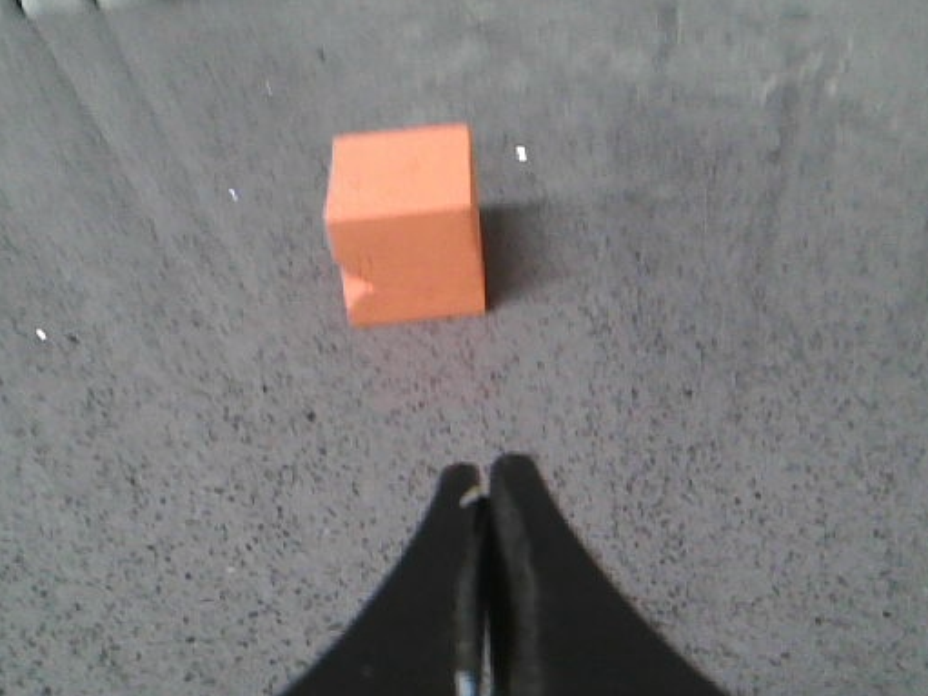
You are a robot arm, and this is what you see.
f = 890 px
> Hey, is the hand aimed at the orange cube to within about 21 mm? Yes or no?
no
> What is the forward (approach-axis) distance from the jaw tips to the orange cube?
about 253 mm
